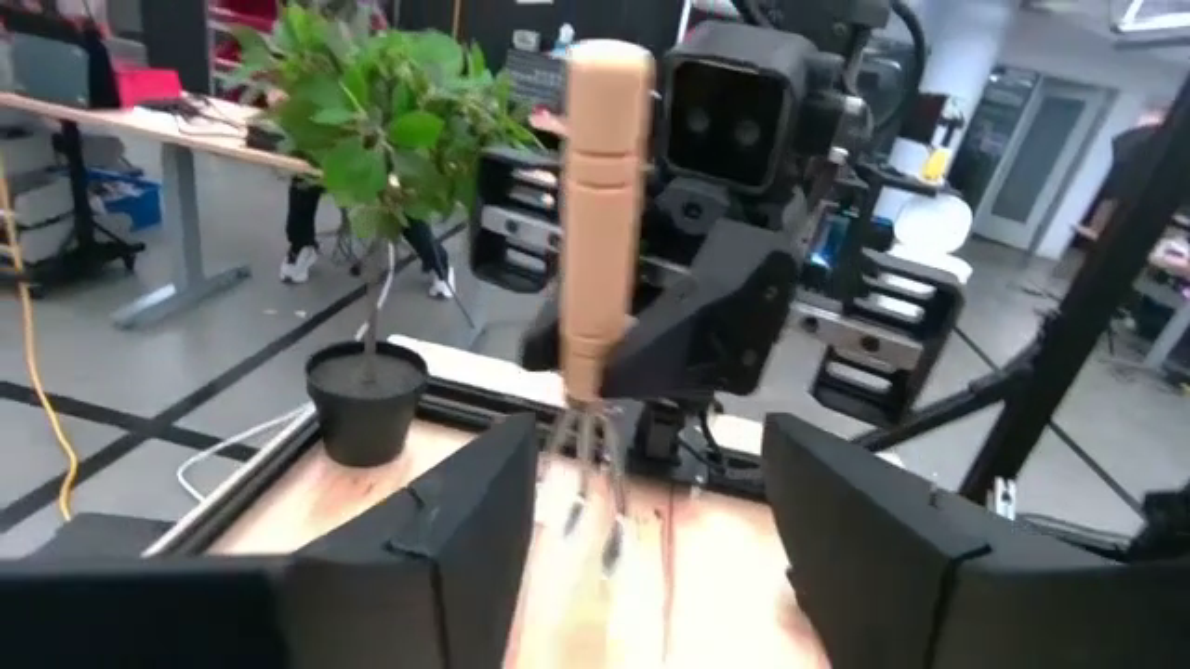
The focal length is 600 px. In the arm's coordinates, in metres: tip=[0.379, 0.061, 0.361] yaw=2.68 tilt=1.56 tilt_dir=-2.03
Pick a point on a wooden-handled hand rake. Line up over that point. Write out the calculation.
Wooden-handled hand rake: at (603, 222)
Where the gripper would land: below the image
Gap right in the image ≈ -0.016 m
Gap up in the image ≈ 0.041 m
Image right, in the arm's axes = (cos(yaw), sin(yaw)) = (cos(2.68), sin(2.68)) = (-0.895, 0.445)
Image up, in the arm's axes = (-sin(yaw), cos(yaw)) = (-0.445, -0.895)
Move = gap right × image right + gap up × image up = -0.016 × (-0.895, 0.445) + 0.041 × (-0.445, -0.895) = (-0.004, -0.044) m
Target = tip + move = (0.379, 0.061) + (-0.004, -0.044) = (0.375, 0.017) m
Length of the move = √((-0.004)² + (-0.044)²) = 0.044 m
Lined up already (within 0.02 m)? 0.044 ≥ 0.02, so no
